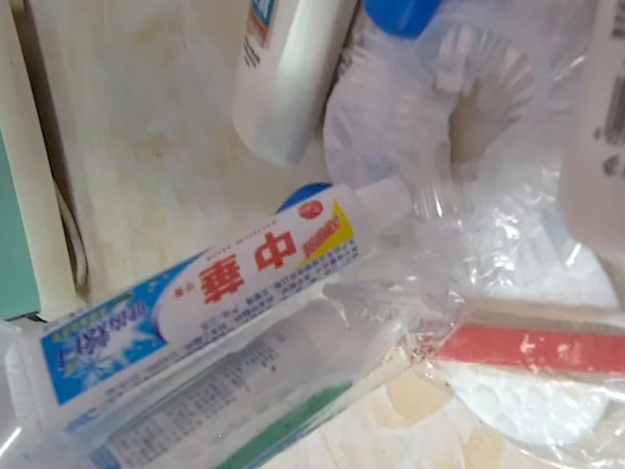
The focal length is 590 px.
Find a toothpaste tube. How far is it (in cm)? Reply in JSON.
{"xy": [190, 300], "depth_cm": 12.1}
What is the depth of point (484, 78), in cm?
14.6
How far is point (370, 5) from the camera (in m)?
0.152
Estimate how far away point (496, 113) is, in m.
0.146
